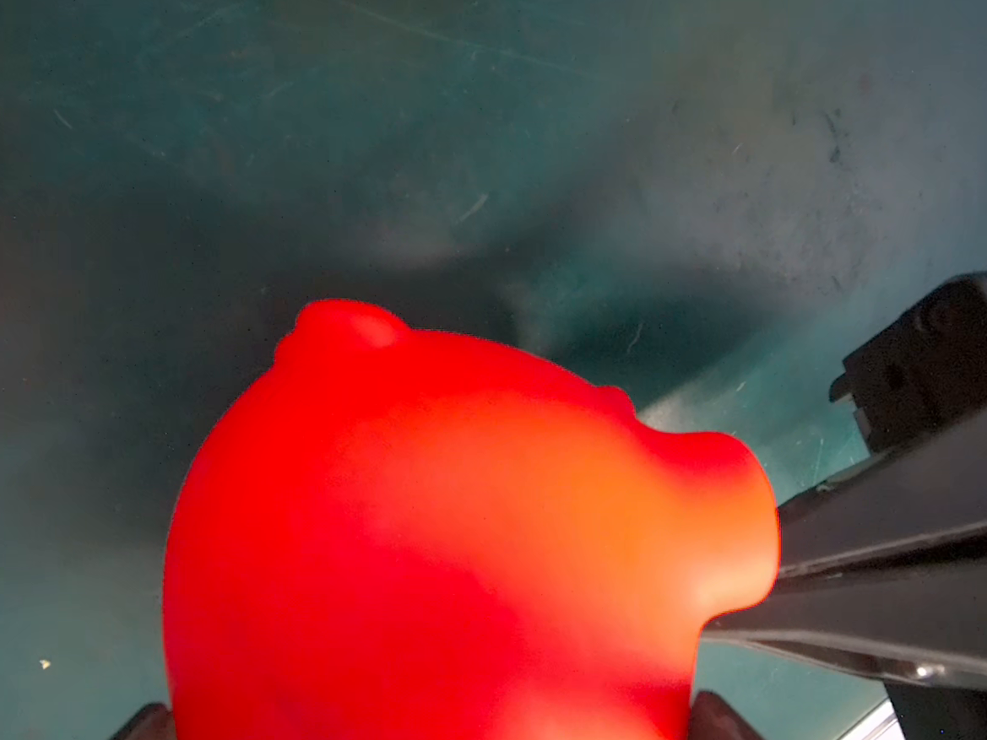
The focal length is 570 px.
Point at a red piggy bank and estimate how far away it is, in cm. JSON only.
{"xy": [456, 560], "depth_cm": 8.3}
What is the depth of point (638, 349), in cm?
18.6
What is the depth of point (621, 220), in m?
0.171
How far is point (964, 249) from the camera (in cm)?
22.7
